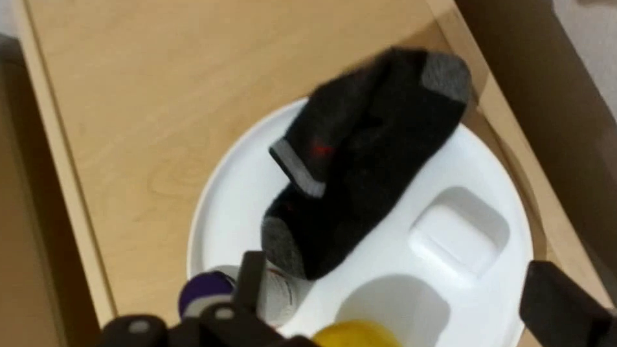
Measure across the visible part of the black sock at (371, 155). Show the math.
Physical span ≈ 19.5 cm
Opposite edges: (283, 268), (450, 56)
Span in the image = √((450 − 283)² + (268 − 56)²) = 270 px
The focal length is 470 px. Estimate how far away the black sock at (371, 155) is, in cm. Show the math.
Distance from the camera = focal length × physical span / span in the image = 470 × 19.5 / 270 = 33.9 cm
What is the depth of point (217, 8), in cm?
44.1
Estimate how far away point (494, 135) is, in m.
0.361
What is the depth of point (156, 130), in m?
0.447
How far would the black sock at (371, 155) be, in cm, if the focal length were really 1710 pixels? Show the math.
Distance from the camera = focal length × physical span / span in the image = 1710 × 19.5 / 270 = 123.5 cm
